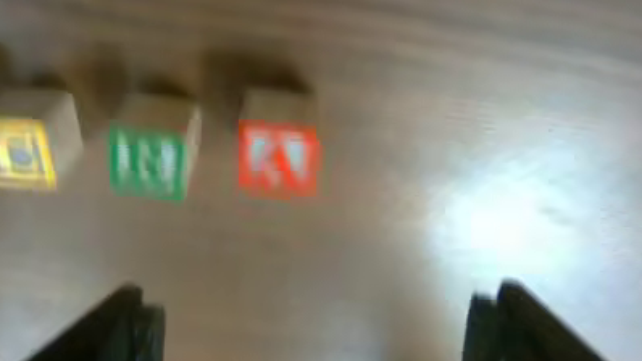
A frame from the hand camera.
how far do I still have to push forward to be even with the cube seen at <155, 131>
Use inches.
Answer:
4.4 inches along the approach axis.
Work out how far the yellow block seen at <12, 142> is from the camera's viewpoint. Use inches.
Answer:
About 8.1 inches.
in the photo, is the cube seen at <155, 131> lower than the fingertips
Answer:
No.
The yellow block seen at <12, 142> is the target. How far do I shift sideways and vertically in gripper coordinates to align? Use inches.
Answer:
Move 4.3 inches left and 0.8 inches down.
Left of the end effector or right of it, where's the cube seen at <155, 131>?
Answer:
Looks like left.
